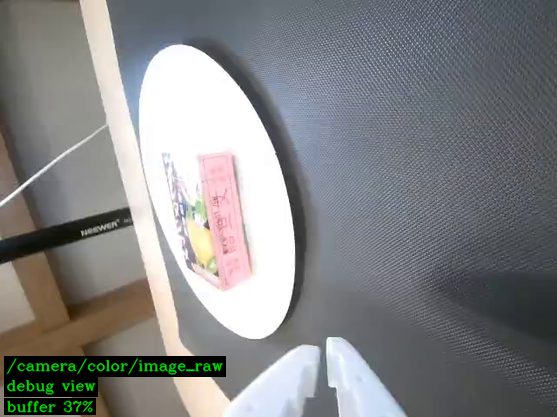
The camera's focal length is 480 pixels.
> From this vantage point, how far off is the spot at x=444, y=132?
4.9 inches
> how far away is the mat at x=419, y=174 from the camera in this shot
5.3 inches
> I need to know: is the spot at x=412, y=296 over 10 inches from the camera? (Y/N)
N
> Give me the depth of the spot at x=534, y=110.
4.0 inches
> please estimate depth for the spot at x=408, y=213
5.6 inches
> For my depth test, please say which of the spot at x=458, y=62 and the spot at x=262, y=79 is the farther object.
the spot at x=262, y=79
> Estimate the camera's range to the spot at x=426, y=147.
5.1 inches
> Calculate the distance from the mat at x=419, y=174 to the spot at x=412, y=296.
1.7 inches
